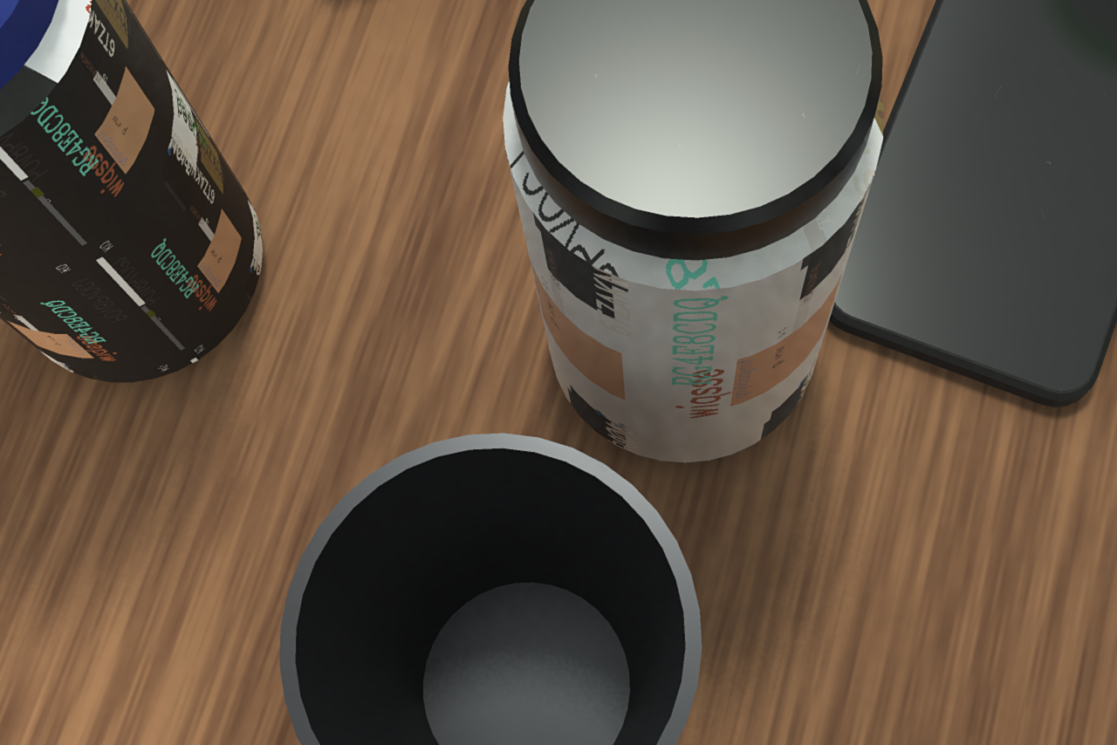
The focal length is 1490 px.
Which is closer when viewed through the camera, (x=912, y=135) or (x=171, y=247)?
(x=171, y=247)

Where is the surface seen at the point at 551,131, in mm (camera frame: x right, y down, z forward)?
(-1, -39, 243)

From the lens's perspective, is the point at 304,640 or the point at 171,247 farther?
the point at 171,247

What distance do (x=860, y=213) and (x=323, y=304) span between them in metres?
0.166

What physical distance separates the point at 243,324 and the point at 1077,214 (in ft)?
0.707

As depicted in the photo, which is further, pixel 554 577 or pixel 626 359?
pixel 554 577

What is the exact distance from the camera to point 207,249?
349 mm

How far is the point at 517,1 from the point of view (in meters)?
0.414

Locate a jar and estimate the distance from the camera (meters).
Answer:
(690, 203), 0.237 meters

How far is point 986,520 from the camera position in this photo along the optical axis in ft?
1.184

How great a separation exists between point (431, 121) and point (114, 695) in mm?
170

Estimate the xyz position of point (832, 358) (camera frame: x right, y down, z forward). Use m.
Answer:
(0.069, -0.003, 0.376)

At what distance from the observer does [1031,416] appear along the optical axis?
0.368 m

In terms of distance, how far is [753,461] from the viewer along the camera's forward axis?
369mm

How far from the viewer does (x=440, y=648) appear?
0.356 metres

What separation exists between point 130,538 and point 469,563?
0.306ft

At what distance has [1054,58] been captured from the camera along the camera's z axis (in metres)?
0.389

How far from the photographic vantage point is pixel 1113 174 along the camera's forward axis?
1.239ft
